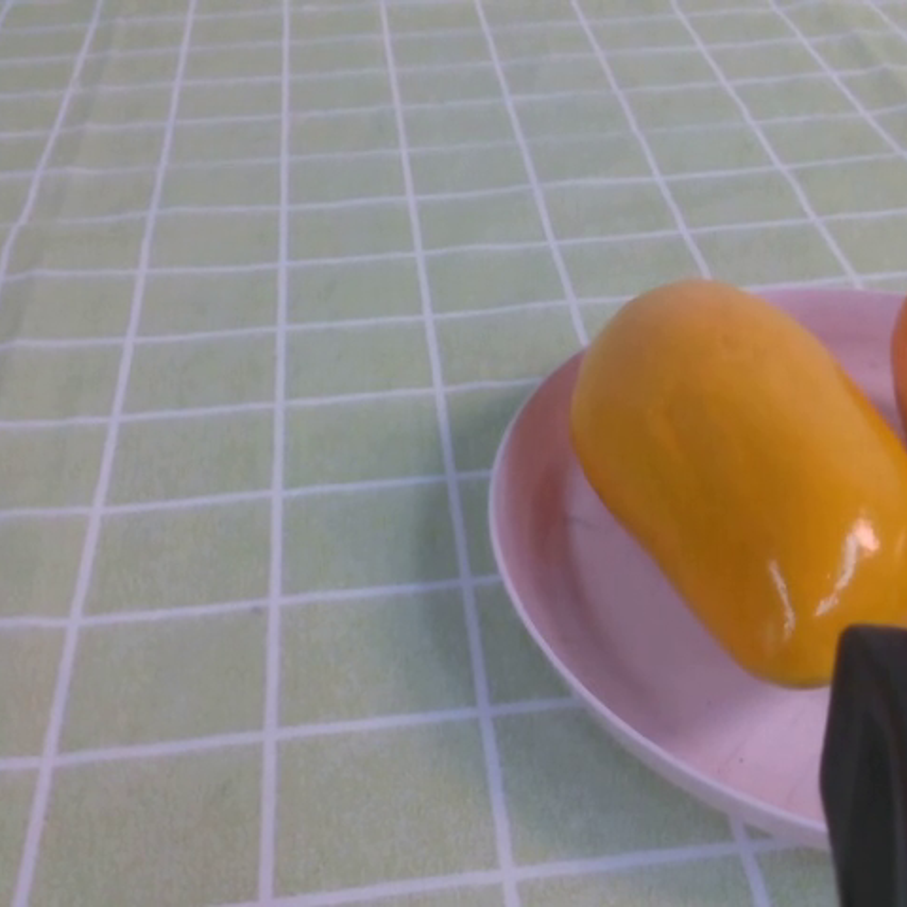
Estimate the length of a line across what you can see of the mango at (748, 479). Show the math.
Physical span: about 6.0 cm
Edges: (652, 558), (859, 391)
Span in pixels = sqrt((859 - 652)^2 + (558 - 391)^2) = 266 px
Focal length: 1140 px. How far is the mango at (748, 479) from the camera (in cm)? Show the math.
Depth = focal length * physical span / span in pixels = 1140 * 6.0 / 266 = 25.7 cm
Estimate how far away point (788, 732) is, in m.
0.248
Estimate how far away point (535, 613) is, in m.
0.258
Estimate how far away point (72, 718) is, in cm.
26.0
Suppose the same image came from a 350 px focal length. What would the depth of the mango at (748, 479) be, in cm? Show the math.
Depth = focal length * physical span / span in pixels = 350 * 6.0 / 266 = 7.9 cm
